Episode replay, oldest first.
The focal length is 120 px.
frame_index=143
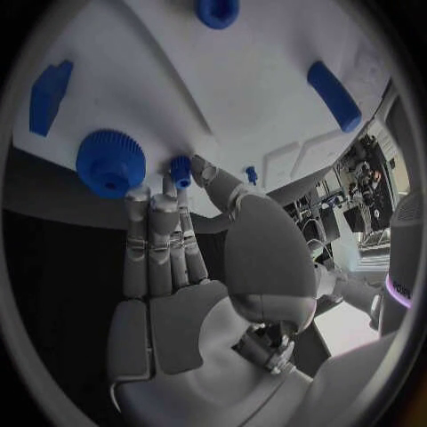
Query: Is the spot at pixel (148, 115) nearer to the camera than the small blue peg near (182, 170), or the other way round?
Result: spot at pixel (148, 115)
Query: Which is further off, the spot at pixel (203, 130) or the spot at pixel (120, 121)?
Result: spot at pixel (203, 130)
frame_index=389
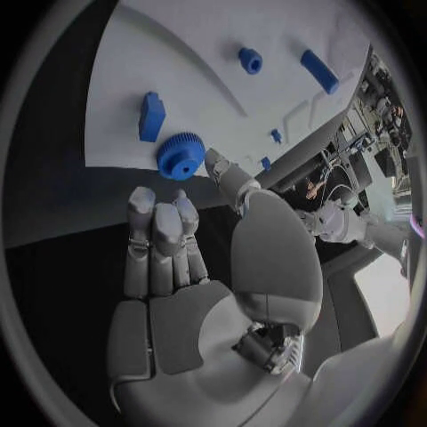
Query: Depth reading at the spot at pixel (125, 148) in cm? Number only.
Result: 9.3
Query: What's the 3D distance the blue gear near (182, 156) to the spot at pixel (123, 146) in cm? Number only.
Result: 6.1
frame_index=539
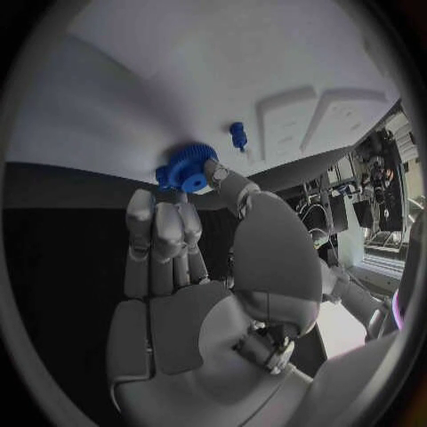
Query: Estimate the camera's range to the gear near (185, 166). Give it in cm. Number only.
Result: 11.5
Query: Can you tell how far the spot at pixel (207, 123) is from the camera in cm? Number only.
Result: 9.1
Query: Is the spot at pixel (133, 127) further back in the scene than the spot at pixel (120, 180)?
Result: No.
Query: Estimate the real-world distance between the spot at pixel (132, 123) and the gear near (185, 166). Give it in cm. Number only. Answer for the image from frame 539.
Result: 6.0
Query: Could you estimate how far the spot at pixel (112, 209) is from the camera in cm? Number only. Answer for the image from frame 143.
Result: 15.3
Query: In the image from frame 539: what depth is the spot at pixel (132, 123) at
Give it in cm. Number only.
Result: 6.7
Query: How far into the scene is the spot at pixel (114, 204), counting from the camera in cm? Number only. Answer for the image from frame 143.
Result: 14.3
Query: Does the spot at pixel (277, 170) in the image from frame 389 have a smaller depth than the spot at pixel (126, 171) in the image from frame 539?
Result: No.
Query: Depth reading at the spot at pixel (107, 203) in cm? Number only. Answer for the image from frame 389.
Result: 14.5
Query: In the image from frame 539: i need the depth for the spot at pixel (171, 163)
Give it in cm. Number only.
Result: 11.3
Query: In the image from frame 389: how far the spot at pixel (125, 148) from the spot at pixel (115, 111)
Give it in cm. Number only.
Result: 3.6
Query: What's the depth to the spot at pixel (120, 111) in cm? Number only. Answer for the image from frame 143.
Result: 5.3
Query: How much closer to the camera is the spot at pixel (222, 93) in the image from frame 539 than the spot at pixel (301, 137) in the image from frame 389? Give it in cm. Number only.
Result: 16.2
